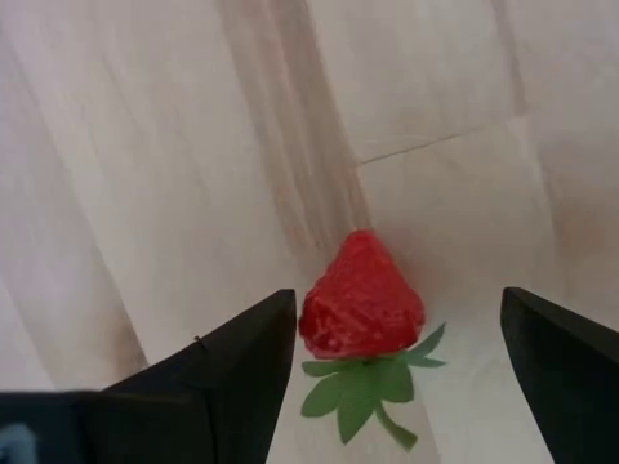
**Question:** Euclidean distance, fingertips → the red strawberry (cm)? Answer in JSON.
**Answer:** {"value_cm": 1.4}

